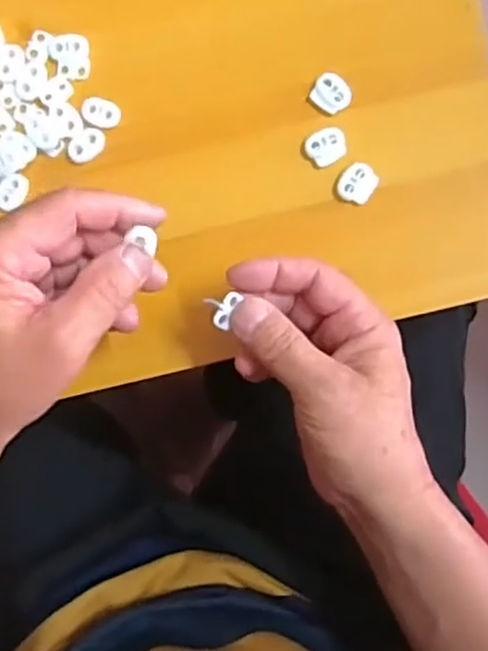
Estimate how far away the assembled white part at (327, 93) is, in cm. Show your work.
Opposite edges: (315, 80), (349, 105)
Real size ≈ 2.4 cm
Size in pixels = √((349 − 315)² + (105 − 80)²) = 42 px
Focal length ≈ 690 px
Depth = focal length × real size / size in pixels = 690 × 2.4 / 42 = 39.4 cm
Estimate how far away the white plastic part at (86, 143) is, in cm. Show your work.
Opposite edges: (67, 146), (105, 146)
Real size ≈ 2.2 cm
Size in pixels = 105 − 67 = 38 px
Depth = focal length × real size / size in pixels = 690 × 2.2 / 38 = 39.9 cm
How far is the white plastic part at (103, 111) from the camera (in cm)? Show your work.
Opposite edges: (80, 113), (121, 113)
Real size ≈ 2.3 cm
Size in pixels = 121 − 80 = 41 px
Depth = focal length × real size / size in pixels = 690 × 2.3 / 41 = 38.7 cm
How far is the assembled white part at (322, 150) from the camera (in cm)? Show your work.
Opposite edges: (302, 147), (347, 147)
Real size ≈ 2.5 cm
Size in pixels = 347 − 302 = 45 px
Depth = focal length × real size / size in pixels = 690 × 2.5 / 45 = 38.3 cm
